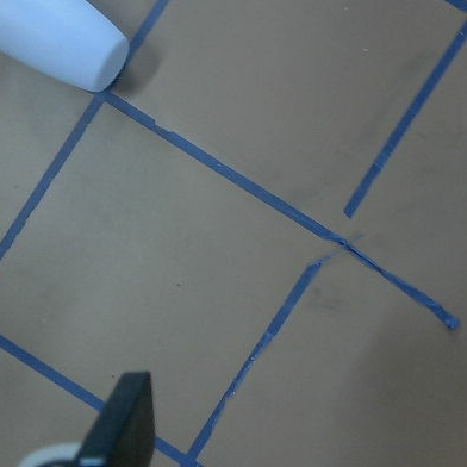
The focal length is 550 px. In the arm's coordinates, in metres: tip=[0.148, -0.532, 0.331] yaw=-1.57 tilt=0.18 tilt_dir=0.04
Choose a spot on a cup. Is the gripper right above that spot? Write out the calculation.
Cup: at (26, 13)
Where the gripper would land: (297, 275)
Offset right in the image ≈ -0.208 m
Offset up in the image ≈ 0.215 m
Image right, in the arm's axes = (cos(yaw), sin(yaw)) = (cos(-1.57), sin(-1.57)) = (0.001, -1.000)
Image up, in the arm's axes = (-sin(yaw), cos(yaw)) = (1.000, 0.001)
Move = offset right × image right + offset up × image up = -0.208 × (0.001, -1.000) + 0.215 × (1.000, 0.001) = (0.215, 0.208) m
New position = tip + move = (0.148, -0.532) + (0.215, 0.208) = (0.363, -0.324) m
Length of the move = √(0.215² + 0.208²) = 0.299 m
Lined up (within 0.02 m)? 0.299 ≥ 0.02, so no
